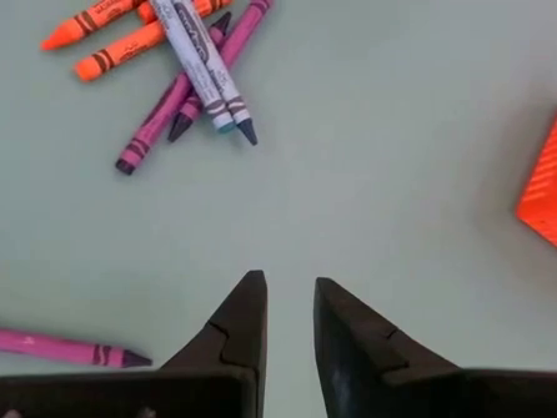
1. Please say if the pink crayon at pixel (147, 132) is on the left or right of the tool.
Pretty sure it's left.
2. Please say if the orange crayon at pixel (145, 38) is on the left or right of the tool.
Pretty sure it's left.
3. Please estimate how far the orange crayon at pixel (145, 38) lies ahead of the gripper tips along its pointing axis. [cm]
Something like 10.4 cm.
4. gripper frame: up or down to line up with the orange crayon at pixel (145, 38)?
Shift up.
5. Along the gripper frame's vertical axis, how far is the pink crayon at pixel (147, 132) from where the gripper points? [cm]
Move the gripper 3.1 cm up.
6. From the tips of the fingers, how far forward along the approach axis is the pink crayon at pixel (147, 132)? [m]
Around 0.085 m to go.
